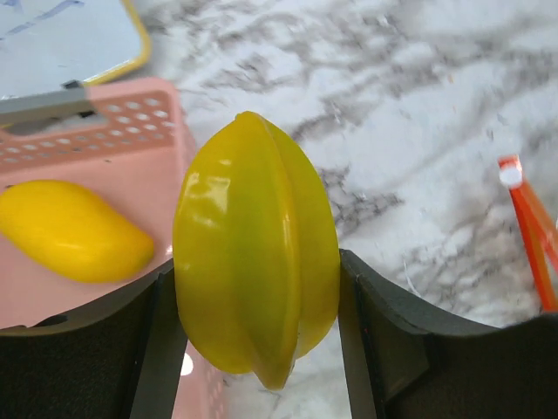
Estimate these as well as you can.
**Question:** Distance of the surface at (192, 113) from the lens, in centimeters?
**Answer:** 32.5 centimeters

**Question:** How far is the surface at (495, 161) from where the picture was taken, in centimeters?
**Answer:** 30.3 centimeters

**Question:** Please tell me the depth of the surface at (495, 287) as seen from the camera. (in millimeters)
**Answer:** 280 millimeters

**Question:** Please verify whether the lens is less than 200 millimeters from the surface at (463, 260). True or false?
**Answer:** false

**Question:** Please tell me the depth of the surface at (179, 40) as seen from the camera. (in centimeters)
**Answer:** 34.4 centimeters

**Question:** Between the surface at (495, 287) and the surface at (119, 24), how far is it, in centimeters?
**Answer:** 39.4 centimeters

